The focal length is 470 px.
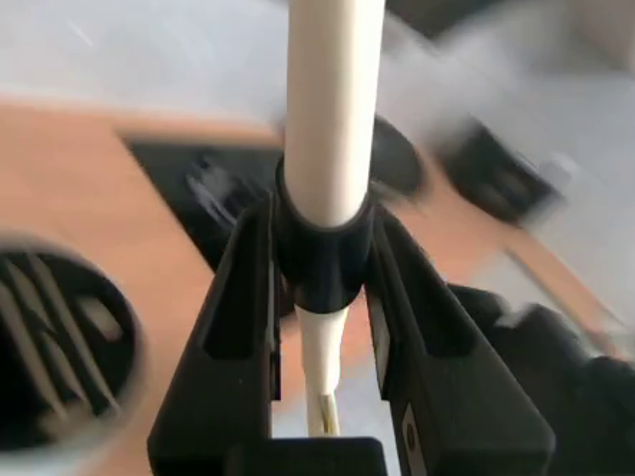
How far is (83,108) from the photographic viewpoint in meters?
0.793

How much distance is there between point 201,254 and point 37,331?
0.468 metres

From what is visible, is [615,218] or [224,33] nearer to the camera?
[224,33]

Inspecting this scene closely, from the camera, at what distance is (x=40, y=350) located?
0.258 meters

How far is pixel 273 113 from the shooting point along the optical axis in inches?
49.92

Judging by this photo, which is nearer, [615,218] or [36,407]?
[36,407]

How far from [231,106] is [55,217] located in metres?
0.617

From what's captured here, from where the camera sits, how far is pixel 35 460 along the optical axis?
0.216 metres

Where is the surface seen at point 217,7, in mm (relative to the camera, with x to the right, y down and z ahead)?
(-182, -414, 830)

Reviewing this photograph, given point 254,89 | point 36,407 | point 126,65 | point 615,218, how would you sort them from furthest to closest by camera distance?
point 615,218, point 254,89, point 126,65, point 36,407

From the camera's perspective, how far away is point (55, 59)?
0.686 metres

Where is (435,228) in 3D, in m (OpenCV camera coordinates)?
(0.285, -0.022, 1.173)

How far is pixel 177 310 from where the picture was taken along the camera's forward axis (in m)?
0.617

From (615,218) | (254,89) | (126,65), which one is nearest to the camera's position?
(126,65)

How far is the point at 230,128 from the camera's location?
3.700 ft

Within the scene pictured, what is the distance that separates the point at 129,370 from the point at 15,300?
81mm

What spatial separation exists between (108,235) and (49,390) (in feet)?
1.358

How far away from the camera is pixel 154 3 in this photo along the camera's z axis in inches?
28.76

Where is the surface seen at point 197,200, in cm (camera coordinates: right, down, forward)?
(-21.8, -6.8, 82.8)

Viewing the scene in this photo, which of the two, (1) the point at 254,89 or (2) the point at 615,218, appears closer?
(1) the point at 254,89

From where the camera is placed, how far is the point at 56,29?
0.649m

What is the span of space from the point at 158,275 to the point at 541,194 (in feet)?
4.106

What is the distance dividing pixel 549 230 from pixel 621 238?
0.186m
